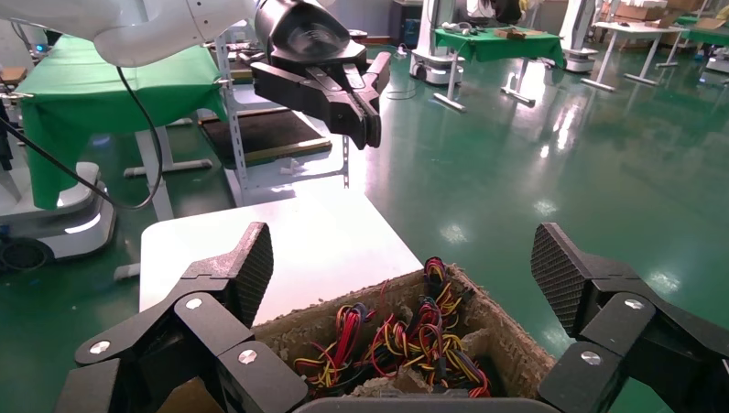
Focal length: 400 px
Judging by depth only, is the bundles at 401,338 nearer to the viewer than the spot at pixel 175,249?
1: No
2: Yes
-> 2
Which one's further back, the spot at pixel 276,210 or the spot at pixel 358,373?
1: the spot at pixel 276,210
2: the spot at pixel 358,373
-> 1
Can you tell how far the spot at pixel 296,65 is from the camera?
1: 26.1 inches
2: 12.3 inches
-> 2
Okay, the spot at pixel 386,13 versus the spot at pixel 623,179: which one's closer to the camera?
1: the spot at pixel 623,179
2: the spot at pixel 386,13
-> 1
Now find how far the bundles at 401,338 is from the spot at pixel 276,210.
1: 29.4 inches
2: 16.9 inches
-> 1
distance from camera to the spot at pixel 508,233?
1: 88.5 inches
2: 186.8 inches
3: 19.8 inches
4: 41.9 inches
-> 1
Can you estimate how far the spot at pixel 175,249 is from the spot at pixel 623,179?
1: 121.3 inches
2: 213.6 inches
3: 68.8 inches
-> 1
